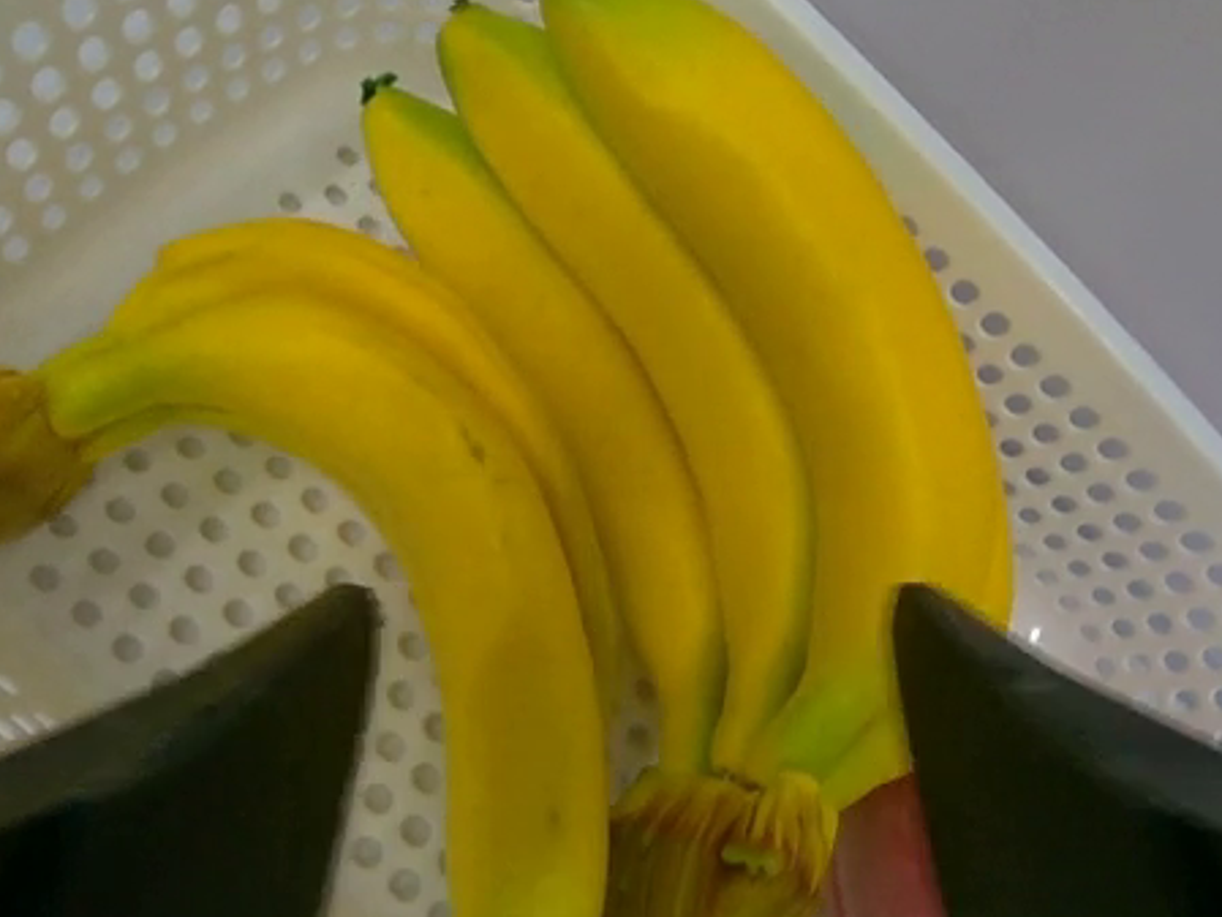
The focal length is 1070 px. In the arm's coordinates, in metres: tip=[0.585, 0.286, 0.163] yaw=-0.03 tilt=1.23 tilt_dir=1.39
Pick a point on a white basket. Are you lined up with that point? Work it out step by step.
White basket: pixel (110, 61)
Spot straight below the gripper: (514, 665)
Offset right in the image ≈ -0.088 m
Offset up in the image ≈ 0.121 m
Image right, in the arm's axes = (cos(yaw), sin(yaw)) = (cos(-0.03), sin(-0.03)) = (1.000, -0.030)
Image up, in the arm's axes = (-sin(yaw), cos(yaw)) = (0.030, 1.000)
Move = offset right · image right + offset up · image up = -0.088 · (1.000, -0.030) + 0.121 · (0.030, 1.000) = (-0.084, 0.124) m
Goal = tip + move = (0.585, 0.286) + (-0.084, 0.124) = (0.501, 0.410) m
Length of the move = √((-0.084)² + 0.124²) = 0.150 m
Lined up (within 0.02 m)? 0.150 ≥ 0.02, so no
